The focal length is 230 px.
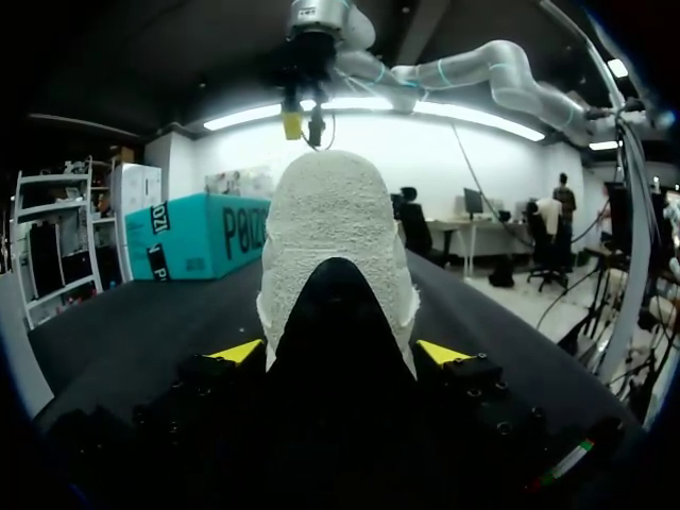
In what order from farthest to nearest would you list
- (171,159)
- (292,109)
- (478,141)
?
(478,141)
(171,159)
(292,109)

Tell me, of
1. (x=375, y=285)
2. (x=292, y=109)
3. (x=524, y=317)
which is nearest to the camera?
(x=375, y=285)

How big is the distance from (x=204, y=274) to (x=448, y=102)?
366.7cm

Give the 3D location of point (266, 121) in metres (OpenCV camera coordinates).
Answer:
(-1.202, -2.242, 2.972)

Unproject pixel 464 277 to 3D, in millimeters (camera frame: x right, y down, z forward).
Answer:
(1633, 224, 2635)

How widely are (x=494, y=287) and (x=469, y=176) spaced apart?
187.7cm

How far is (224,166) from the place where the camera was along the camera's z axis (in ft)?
10.17

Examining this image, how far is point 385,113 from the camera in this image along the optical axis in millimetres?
2909

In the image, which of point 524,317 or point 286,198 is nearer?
point 286,198

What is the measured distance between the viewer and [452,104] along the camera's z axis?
2435 mm

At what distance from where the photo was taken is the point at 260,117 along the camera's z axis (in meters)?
2.79

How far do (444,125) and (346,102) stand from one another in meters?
1.66

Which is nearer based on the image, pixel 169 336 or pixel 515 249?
pixel 169 336

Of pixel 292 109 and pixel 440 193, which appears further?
pixel 440 193

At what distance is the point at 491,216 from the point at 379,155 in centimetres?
197.6

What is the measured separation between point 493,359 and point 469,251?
353.5 centimetres

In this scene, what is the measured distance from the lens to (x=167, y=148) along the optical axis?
2.41m

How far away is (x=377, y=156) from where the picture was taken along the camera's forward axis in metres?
3.04

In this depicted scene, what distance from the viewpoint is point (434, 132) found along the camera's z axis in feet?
9.65

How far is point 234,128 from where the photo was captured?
2.99 metres

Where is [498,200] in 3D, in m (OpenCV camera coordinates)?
(2.677, -1.026, 3.020)

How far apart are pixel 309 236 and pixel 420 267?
339 millimetres

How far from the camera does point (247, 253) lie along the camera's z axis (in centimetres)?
48.5
